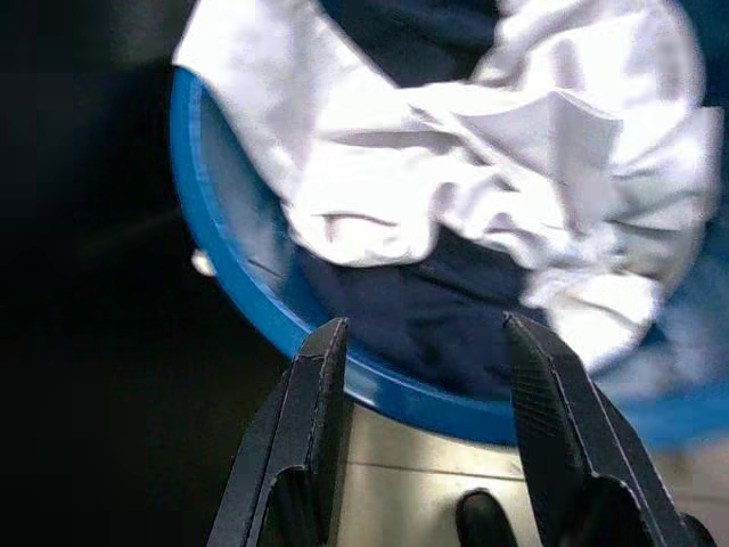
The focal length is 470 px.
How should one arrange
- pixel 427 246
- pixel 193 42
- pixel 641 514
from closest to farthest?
pixel 641 514, pixel 193 42, pixel 427 246

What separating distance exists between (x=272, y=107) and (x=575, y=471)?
0.214m

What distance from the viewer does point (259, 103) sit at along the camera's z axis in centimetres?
22.7

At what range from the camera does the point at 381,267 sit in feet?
0.854

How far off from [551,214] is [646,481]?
0.215 m

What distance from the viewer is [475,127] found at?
0.879ft

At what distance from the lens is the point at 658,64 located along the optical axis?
243 millimetres

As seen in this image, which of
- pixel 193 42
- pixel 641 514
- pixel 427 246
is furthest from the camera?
pixel 427 246

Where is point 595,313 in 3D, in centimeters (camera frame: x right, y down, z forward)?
(12.7, 2.3, 26.3)

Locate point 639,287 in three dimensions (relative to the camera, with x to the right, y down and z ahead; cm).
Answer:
(15.4, 0.8, 26.8)

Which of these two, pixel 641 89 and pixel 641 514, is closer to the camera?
pixel 641 514

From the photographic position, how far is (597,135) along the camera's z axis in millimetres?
247

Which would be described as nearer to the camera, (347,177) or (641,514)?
(641,514)

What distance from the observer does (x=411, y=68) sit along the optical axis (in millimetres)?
278

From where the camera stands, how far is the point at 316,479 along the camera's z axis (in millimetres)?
70

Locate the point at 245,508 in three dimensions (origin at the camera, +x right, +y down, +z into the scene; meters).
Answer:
(-0.017, 0.032, 0.064)

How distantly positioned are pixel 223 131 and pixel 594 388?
212mm

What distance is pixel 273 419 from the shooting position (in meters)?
0.077

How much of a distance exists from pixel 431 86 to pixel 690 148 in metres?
0.143

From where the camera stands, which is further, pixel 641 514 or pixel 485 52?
pixel 485 52

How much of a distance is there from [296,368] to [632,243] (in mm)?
251

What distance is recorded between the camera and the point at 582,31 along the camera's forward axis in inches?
10.01

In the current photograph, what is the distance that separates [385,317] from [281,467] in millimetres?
185
